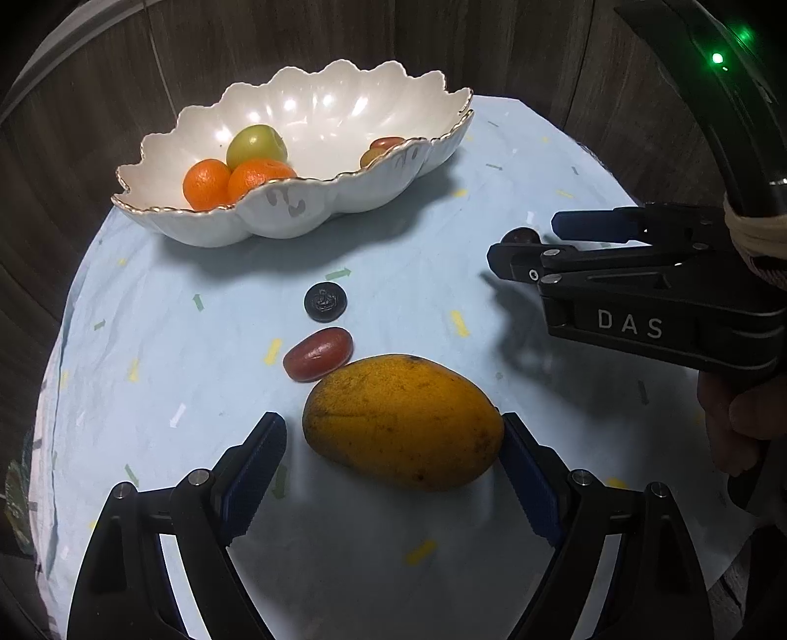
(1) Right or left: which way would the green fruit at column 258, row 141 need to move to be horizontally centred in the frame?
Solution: Right.
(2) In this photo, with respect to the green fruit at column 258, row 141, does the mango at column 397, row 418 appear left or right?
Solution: Right.
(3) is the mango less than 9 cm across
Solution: Yes.
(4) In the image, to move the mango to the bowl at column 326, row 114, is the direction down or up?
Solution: Up.
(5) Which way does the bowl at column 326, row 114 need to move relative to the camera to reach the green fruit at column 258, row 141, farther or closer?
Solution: Closer.
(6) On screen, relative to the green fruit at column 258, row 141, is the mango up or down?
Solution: Down.
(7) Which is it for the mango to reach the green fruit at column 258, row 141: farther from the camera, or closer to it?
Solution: Farther.
